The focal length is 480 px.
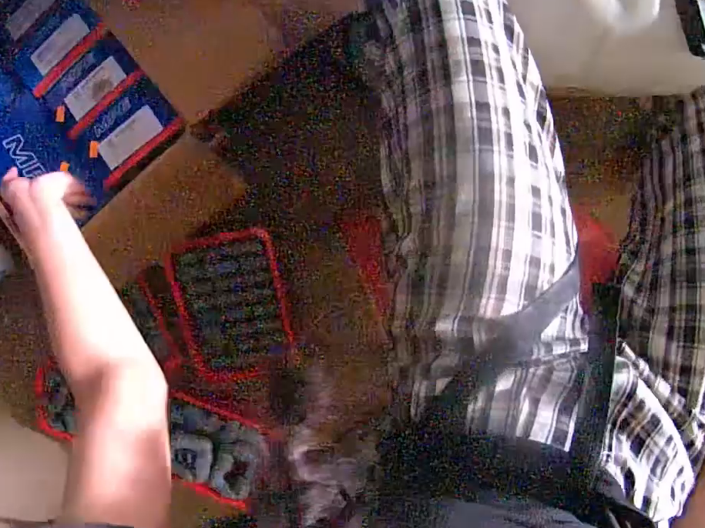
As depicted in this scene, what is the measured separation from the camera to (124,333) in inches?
12.87

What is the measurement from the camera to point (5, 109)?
1.709 ft

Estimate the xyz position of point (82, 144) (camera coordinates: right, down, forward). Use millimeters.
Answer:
(-347, -170, 543)

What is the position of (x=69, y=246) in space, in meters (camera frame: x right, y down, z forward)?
(-0.243, -0.021, 0.360)

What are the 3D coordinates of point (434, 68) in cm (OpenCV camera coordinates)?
(6.6, -14.6, 33.1)

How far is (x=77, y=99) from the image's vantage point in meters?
0.526

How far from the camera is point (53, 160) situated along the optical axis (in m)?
0.540

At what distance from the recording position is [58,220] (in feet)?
1.225

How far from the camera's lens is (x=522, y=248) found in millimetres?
331

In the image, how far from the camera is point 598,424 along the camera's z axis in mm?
284

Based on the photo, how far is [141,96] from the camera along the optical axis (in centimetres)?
53.1

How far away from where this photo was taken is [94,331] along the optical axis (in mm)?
305

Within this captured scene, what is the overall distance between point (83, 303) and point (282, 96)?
1.071 ft
